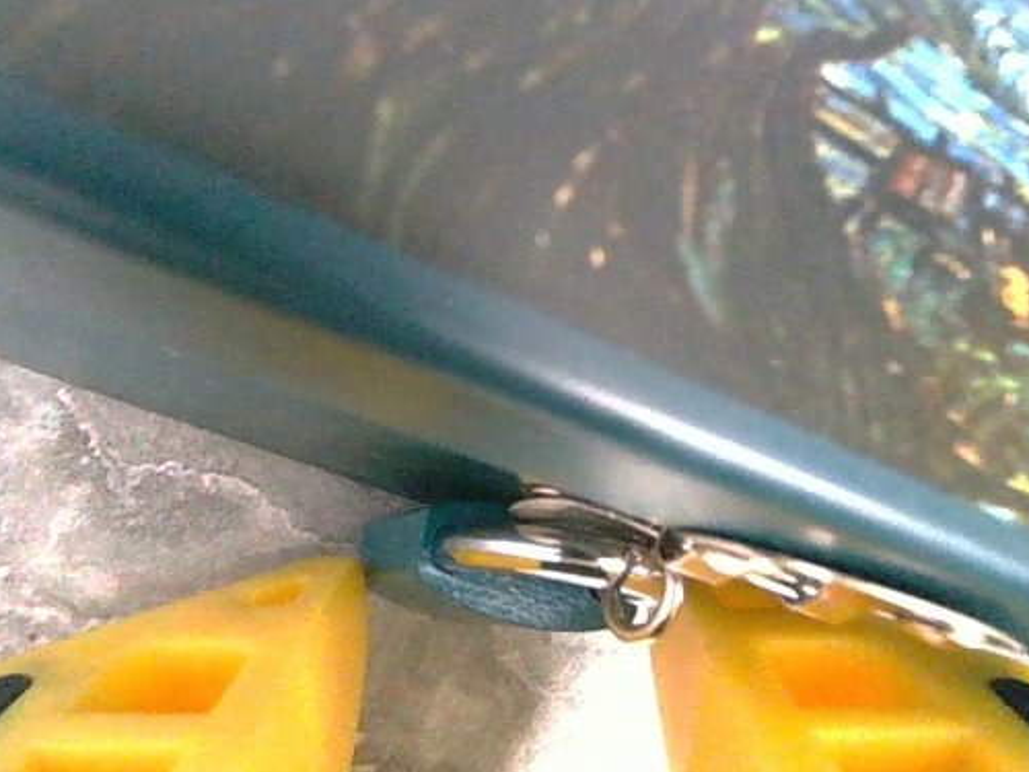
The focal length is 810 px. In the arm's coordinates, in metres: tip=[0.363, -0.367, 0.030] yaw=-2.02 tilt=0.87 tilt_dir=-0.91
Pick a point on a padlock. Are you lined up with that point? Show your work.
Padlock: at (486, 567)
Spot straight below the gripper: (498, 594)
Error right in the image ≈ -0.010 m
Error up in the image ≈ 0.004 m
Image right, in the arm's axes = (cos(yaw), sin(yaw)) = (cos(-2.02), sin(-2.02)) = (-0.434, -0.901)
Image up, in the arm's axes = (-sin(yaw), cos(yaw)) = (0.901, -0.434)
Move = error right · image right + error up · image up = -0.010 · (-0.434, -0.901) + 0.004 · (0.901, -0.434) = (0.008, 0.007) m
Target = tip + move = (0.363, -0.367) + (0.008, 0.007) = (0.371, -0.360) m
Length of the move = √(0.008² + 0.007²) = 0.011 m
Lined up (within 0.02 m)? 0.011 < 0.02, so yes
